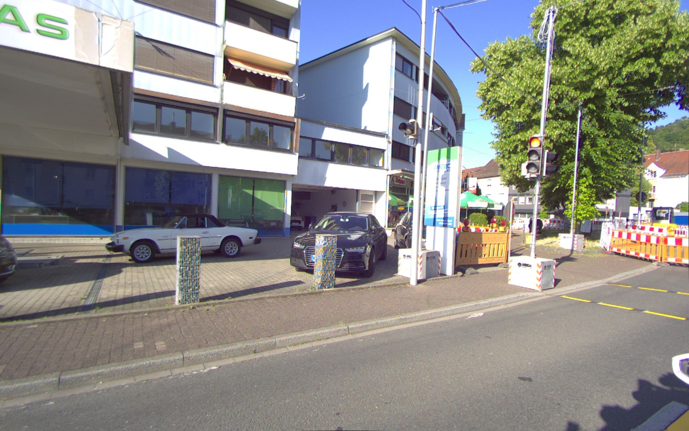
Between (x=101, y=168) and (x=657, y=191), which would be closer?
(x=101, y=168)

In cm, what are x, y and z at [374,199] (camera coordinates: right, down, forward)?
(173, -113, 2206)

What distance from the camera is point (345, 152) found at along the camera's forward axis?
24.0m

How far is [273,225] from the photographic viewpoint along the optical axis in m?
18.0

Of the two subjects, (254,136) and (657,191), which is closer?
(254,136)

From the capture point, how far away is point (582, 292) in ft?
24.0

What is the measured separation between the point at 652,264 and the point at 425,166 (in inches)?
373

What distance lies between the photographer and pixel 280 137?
1874cm

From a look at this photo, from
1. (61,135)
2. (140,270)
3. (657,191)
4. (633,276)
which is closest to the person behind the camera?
(140,270)

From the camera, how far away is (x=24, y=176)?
1291 cm

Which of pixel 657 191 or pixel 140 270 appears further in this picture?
pixel 657 191

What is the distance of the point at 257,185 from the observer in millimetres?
17509

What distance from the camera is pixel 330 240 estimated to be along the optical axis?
258 inches

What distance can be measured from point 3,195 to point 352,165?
49.0ft

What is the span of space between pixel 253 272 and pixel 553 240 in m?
14.6

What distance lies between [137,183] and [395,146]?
14.5 meters

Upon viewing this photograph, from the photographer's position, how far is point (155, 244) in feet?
31.0

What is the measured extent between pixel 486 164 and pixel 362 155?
2549 inches

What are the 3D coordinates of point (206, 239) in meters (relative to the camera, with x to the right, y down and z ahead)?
(-4.05, 0.59, 10.20)

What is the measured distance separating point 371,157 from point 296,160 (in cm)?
568

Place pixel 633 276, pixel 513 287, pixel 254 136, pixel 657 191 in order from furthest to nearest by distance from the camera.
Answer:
pixel 657 191 > pixel 254 136 > pixel 633 276 > pixel 513 287

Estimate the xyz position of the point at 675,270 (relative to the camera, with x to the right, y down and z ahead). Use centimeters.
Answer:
(995, 152, 1072)

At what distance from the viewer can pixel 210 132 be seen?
15.6 metres
